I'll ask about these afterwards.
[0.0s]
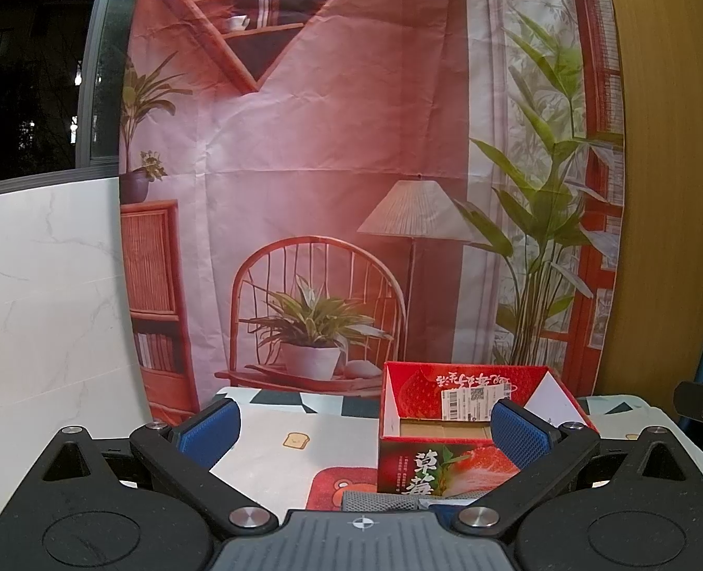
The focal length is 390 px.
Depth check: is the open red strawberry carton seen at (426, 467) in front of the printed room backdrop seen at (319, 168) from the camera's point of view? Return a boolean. True
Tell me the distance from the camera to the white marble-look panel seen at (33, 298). 82.1 cm.
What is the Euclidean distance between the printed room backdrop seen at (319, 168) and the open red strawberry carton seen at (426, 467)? 60.4 cm.
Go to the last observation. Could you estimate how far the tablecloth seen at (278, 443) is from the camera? 61.4 cm.
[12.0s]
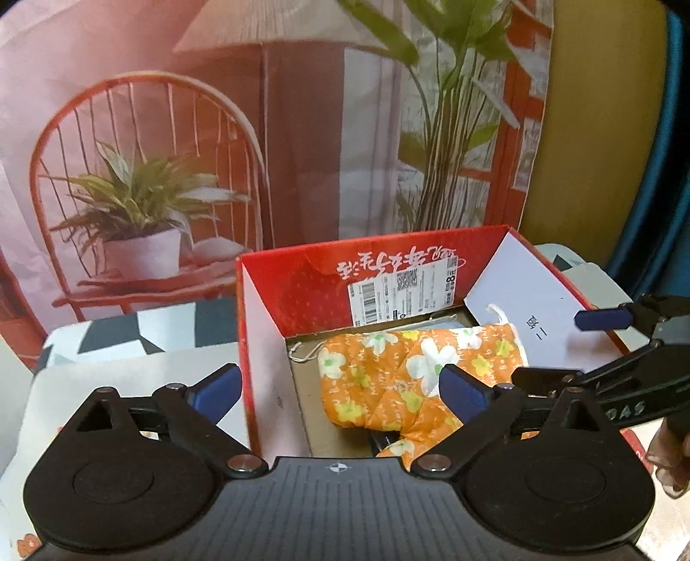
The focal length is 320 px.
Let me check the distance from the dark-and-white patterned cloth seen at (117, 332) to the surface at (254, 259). 26.0 cm.
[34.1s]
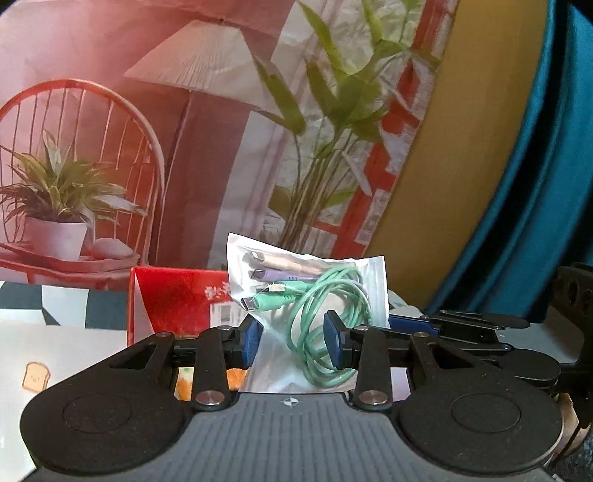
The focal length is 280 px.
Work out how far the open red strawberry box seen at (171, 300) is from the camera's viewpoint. 31.0 cm.
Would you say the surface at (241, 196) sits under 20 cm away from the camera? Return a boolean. False
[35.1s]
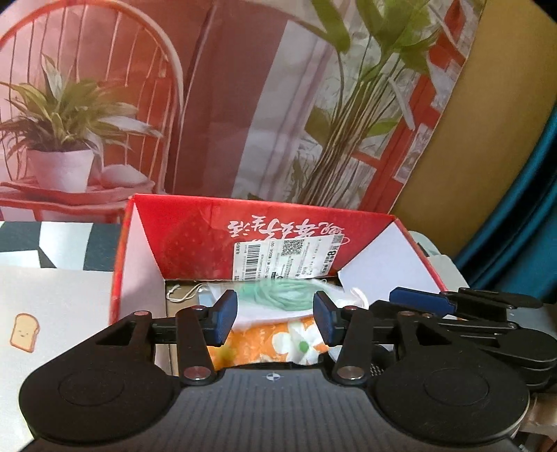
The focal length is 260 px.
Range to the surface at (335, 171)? 49.1 cm.
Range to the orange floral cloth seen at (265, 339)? 20.7 cm.
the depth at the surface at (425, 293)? 18.9 cm.
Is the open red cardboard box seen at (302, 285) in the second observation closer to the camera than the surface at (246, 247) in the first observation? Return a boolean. True
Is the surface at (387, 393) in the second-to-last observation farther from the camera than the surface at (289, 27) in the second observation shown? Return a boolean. False
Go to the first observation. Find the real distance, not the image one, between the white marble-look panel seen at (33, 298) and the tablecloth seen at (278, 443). 83.1 cm.
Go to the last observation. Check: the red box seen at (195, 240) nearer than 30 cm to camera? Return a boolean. True
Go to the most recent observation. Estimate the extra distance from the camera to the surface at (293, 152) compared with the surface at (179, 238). 20.6 cm.
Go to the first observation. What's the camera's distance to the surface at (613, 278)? 75.2 cm.
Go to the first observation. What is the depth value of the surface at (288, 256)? 83.5 cm.
